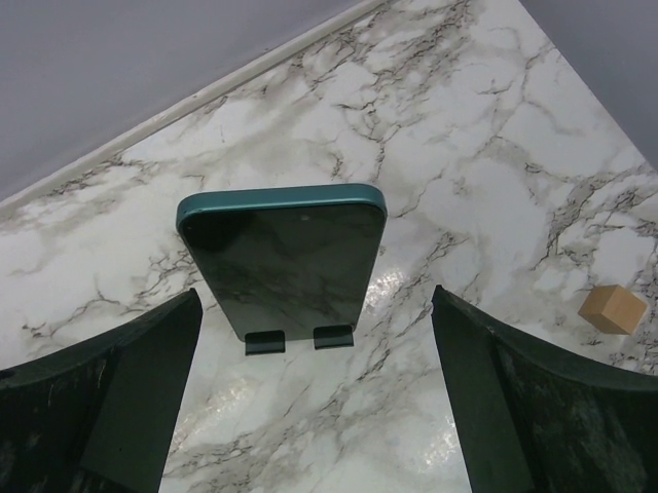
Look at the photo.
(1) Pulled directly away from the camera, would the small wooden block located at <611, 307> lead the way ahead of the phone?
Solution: Yes
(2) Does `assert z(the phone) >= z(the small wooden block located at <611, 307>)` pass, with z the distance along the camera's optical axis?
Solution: No
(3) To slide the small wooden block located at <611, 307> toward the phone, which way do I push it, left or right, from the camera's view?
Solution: Left
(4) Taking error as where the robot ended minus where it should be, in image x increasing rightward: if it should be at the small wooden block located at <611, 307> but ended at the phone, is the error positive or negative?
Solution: Negative
